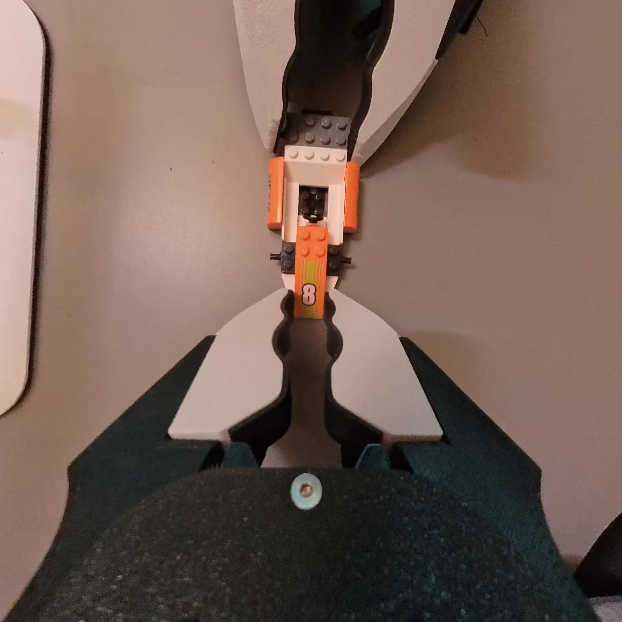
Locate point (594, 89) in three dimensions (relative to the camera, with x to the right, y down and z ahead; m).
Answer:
(0.168, -0.132, 0.155)

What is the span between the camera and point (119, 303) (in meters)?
0.146

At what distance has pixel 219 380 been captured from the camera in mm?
76

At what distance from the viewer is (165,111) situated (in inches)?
5.63

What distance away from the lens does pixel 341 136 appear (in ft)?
0.441

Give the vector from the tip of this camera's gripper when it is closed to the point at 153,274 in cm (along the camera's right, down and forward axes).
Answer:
(-8.7, -1.1, 0.3)

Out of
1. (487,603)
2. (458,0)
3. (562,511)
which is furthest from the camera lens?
(562,511)

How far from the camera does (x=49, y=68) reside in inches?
5.45

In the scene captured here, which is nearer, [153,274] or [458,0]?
[458,0]

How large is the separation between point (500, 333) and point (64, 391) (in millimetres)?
255

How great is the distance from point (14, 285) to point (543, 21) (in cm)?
33.1

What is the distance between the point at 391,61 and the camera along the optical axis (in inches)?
4.21

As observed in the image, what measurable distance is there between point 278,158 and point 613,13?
219 millimetres

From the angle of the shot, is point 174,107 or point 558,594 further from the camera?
point 174,107

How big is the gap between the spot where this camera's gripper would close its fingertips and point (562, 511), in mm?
212

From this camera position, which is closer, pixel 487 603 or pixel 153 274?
pixel 487 603

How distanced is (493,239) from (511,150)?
5.3 cm

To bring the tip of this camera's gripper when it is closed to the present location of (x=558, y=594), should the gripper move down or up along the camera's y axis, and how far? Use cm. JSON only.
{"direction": "down", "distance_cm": 5.4}

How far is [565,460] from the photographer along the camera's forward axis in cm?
16.4

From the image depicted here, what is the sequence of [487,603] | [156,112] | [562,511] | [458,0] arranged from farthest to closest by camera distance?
[562,511], [156,112], [458,0], [487,603]

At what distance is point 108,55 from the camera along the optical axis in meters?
0.140

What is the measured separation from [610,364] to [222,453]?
9.11 inches

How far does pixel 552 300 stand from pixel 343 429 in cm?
16.9

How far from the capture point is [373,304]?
154 millimetres

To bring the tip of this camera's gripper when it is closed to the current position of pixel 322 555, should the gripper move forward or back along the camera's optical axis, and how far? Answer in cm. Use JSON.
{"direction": "back", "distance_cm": 10.2}

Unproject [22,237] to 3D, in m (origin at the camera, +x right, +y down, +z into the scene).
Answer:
(-0.152, -0.039, 0.138)

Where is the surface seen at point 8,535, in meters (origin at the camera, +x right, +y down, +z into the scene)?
(-0.170, 0.126, 0.147)
